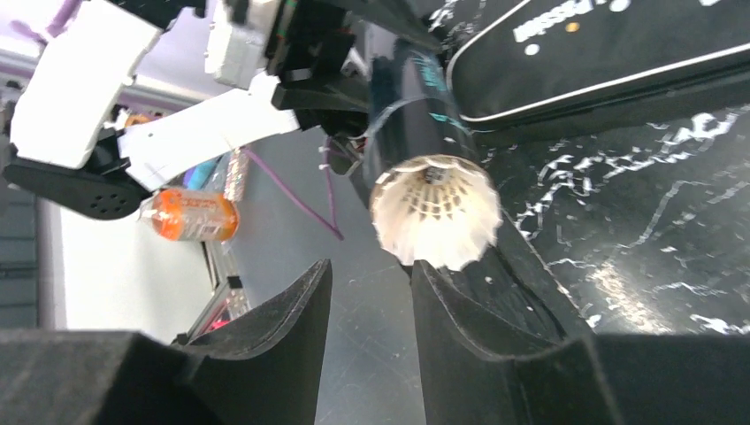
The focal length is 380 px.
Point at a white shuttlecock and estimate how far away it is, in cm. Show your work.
Pixel: (436, 198)
Opposite edges: (371, 212), (500, 212)
Span in the image = 500 - 371 = 129 px
True span ~ 6.6 cm
Distance from the camera = focal length * true span / span in the image = 380 * 6.6 / 129 = 19.4 cm
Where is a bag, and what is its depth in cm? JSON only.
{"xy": [579, 66], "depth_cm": 34.7}
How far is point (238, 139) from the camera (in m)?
0.453
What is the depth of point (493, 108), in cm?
39.6
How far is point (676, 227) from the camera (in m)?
0.306
